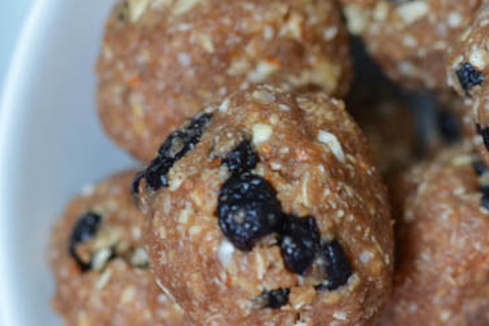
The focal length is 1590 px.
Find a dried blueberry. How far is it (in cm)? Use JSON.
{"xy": [172, 152], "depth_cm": 23.2}
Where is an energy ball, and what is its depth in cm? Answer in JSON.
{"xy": [271, 225], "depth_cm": 22.1}
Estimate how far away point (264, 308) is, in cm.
22.4
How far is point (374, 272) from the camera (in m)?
0.229
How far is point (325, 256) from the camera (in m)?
0.223
